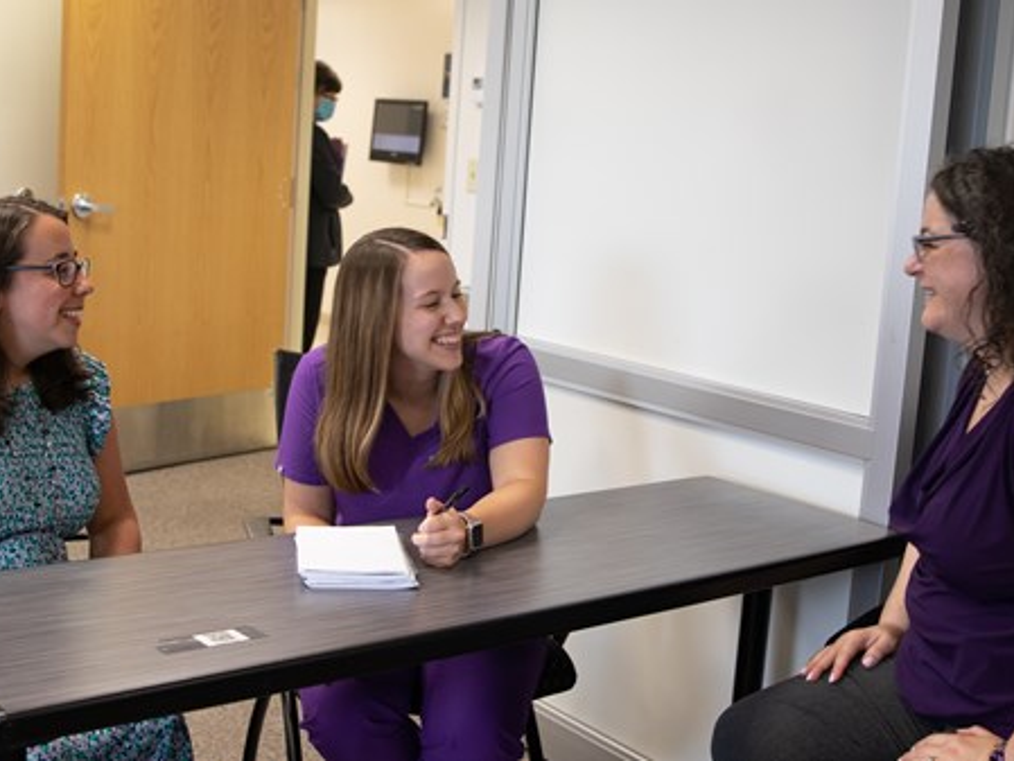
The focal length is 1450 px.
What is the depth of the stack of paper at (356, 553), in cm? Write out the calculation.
Endpoints: (295, 559), (412, 560)
Actual size ≈ 16.2 cm
Apparent size = √((412 − 295)² + (560 − 559)²) = 117 px
Depth = focal length × actual size ÷ apparent size = 1450 × 16.2 ÷ 117 = 200.8 cm
